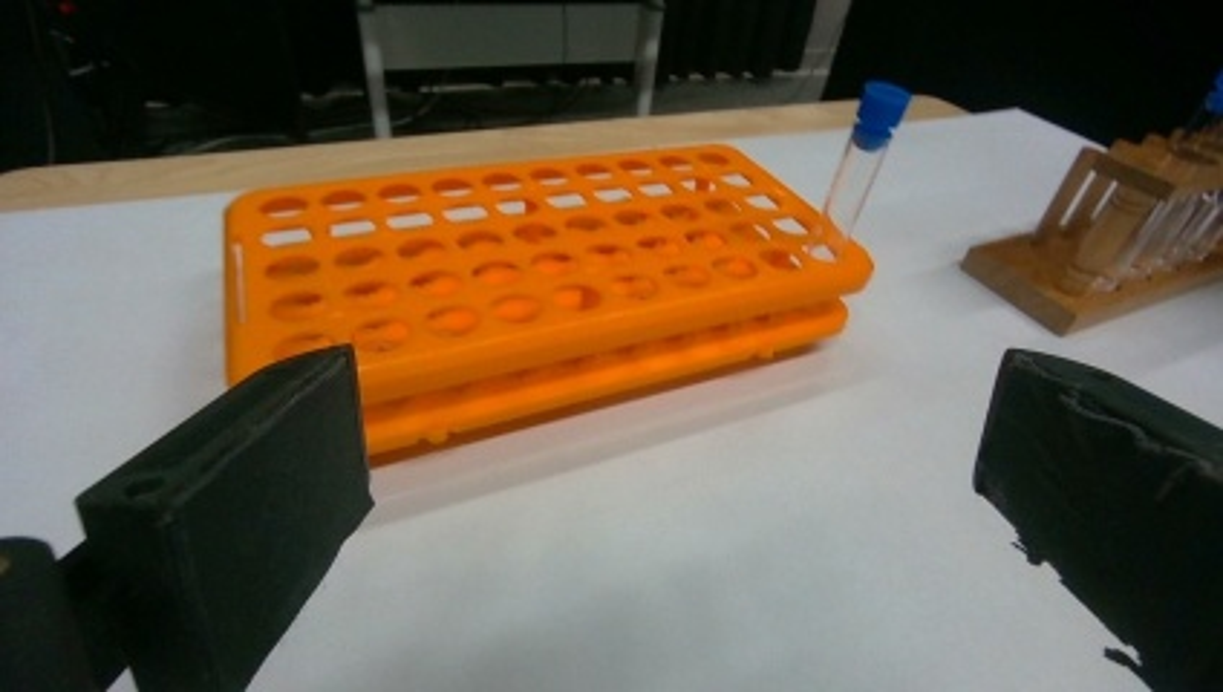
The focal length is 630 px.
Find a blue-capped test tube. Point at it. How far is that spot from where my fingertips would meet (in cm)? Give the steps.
Where the fingertips would meet: pixel (665, 388), depth ≈ 11.4 cm
Blue-capped test tube: pixel (884, 99), depth ≈ 21.5 cm
Forward = object depth - fingertip depth = 21.5 - 11.4 = 10.1 cm
Right of the fingertips ≈ 8.5 cm
Down from the fingertips ≈ -9.3 cm
Straight-line distance = √(forward² + right² + down²) = √(10.1² + 8.5² + (-9.3)²) = 16.1 cm
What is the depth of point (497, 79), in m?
2.12
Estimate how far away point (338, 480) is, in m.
0.08
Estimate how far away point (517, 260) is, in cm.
23.7
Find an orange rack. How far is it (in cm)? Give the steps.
Pixel: (537, 286)
Edge pixels: (230, 332), (869, 259)
Span in pixels = √((869 - 230)² + (332 - 259)²) = 643 px
Physical span ≈ 24.0 cm
Distance = focal length × physical span / span in pixels = 630 × 24.0 / 643 = 23.5 cm
